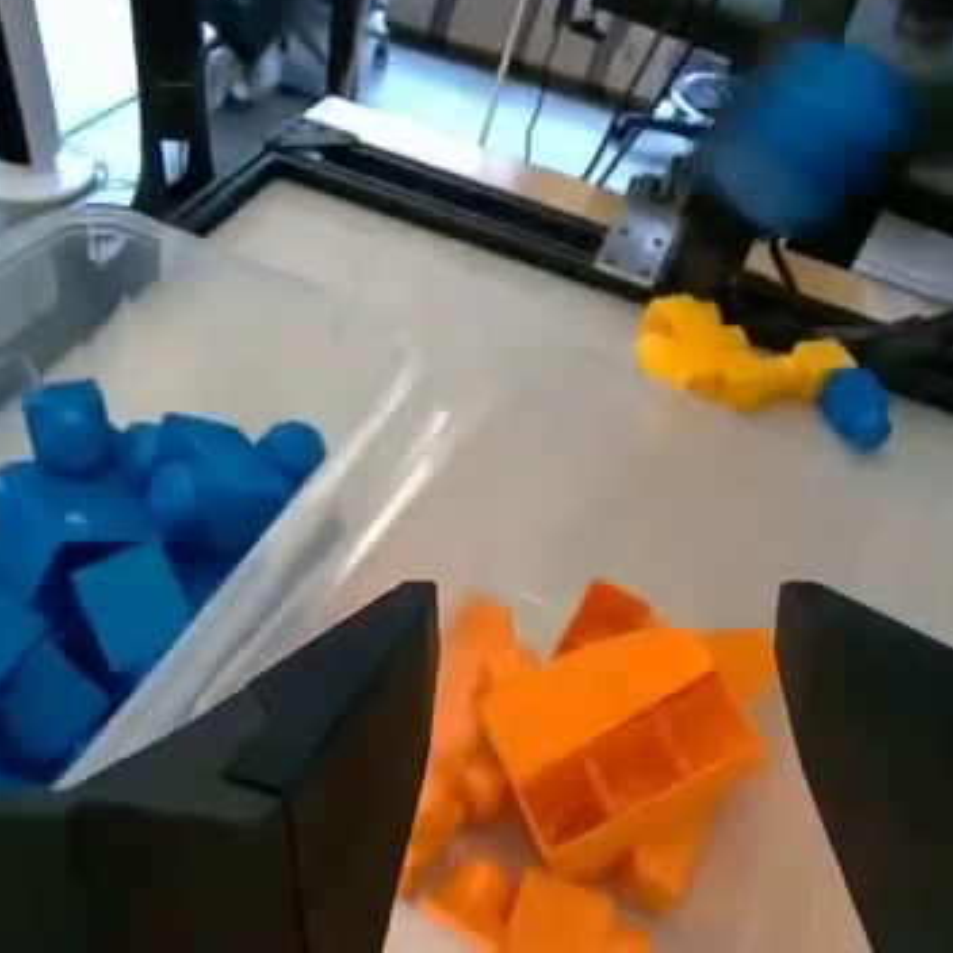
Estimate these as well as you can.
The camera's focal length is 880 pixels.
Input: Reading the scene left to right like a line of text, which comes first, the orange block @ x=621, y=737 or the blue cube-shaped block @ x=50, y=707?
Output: The blue cube-shaped block
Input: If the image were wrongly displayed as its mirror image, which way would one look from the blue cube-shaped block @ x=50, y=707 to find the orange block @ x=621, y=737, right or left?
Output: Left
